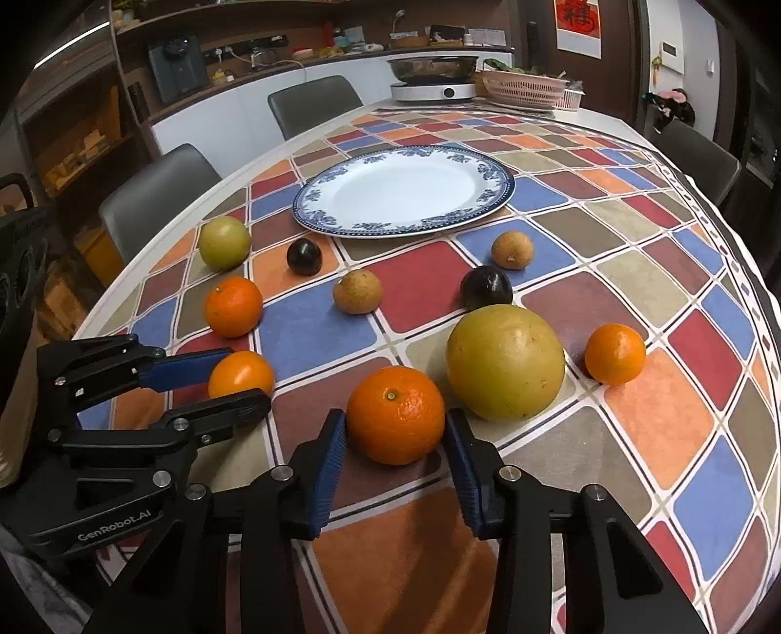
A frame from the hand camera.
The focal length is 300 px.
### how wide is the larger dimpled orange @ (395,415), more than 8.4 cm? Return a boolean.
False

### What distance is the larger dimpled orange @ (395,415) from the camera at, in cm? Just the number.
10.2

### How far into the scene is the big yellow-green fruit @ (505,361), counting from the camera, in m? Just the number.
0.100

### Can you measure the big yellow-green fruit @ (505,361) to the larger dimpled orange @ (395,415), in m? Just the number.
0.043

